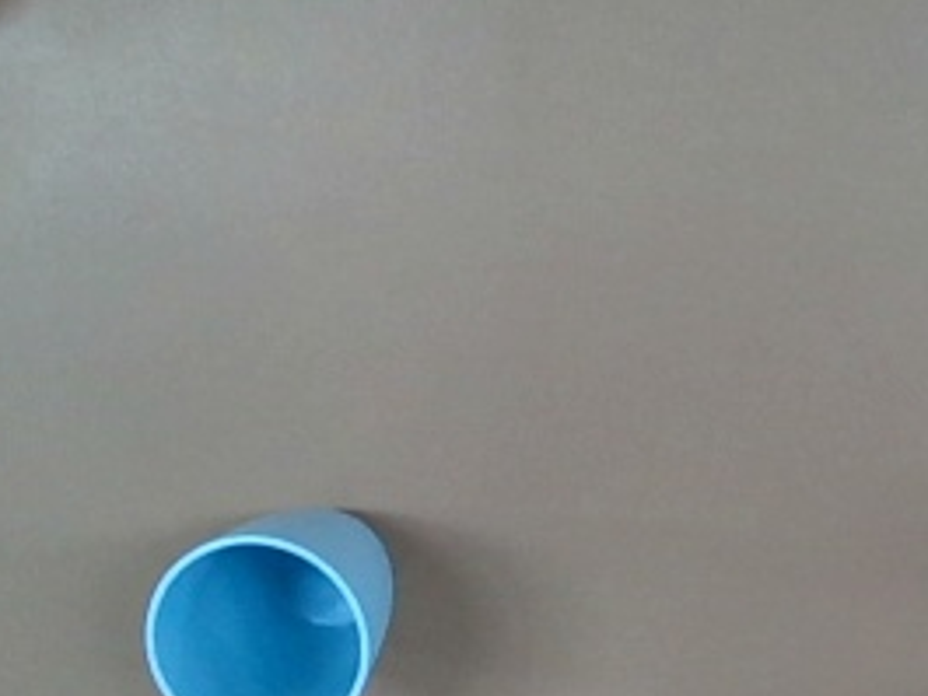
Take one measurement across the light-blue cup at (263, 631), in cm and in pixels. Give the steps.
Actual size ~ 8.2 cm
Edges: (148, 631), (383, 631)
Size in the image = 383 - 148 = 235 px
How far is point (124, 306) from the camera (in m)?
0.551
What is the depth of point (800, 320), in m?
0.547
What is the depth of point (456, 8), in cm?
52.1
